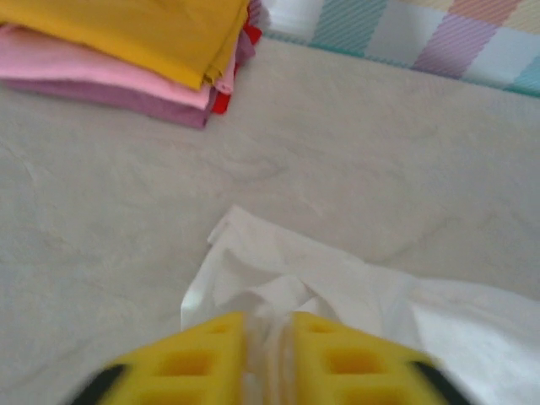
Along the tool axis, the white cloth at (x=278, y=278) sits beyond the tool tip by 163 millimetres.
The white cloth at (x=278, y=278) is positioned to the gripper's right.
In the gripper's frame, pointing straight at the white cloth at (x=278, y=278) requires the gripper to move down.
